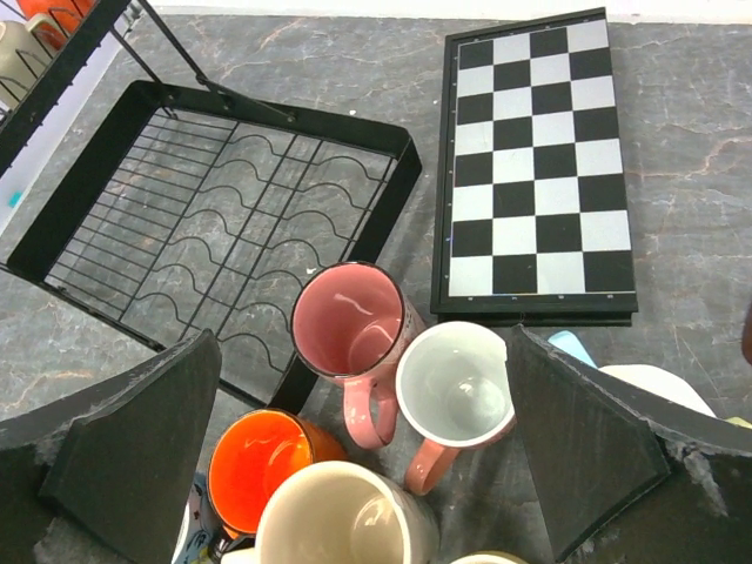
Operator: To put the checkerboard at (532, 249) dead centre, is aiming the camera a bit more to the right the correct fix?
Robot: yes
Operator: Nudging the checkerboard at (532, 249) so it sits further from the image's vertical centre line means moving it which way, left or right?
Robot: right
